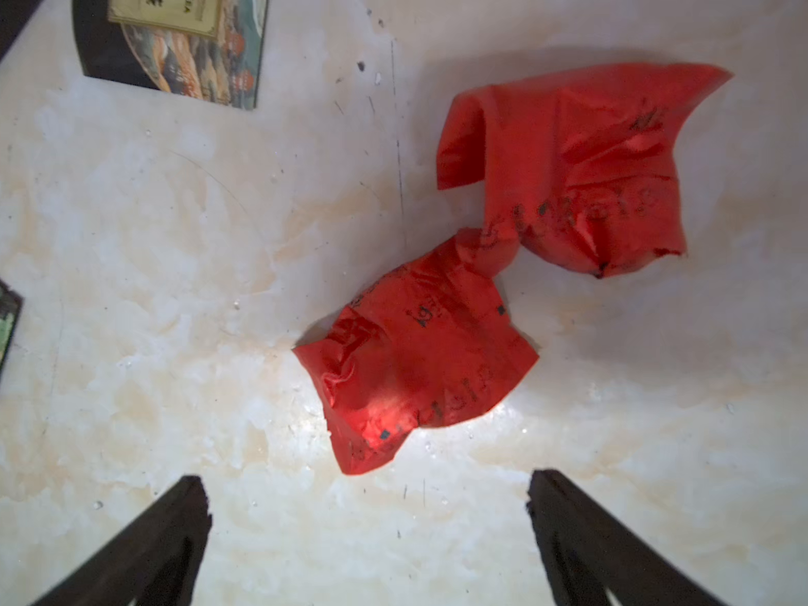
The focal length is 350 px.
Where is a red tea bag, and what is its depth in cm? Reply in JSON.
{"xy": [567, 140], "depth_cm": 9.1}
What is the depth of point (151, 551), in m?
0.07
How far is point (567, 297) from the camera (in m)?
0.13
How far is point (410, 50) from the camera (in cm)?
12.7
